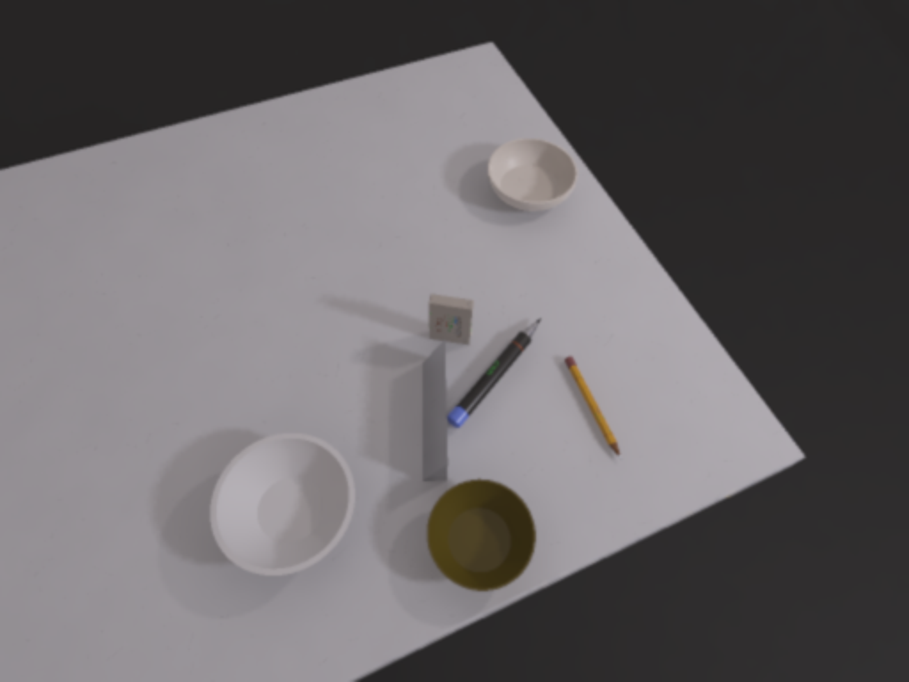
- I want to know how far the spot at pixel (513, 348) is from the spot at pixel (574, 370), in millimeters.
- 60 mm
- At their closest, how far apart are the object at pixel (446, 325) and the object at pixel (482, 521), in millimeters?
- 142 mm
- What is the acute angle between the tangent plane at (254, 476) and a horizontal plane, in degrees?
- 44°
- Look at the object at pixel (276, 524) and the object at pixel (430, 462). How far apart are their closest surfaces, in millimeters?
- 65 mm
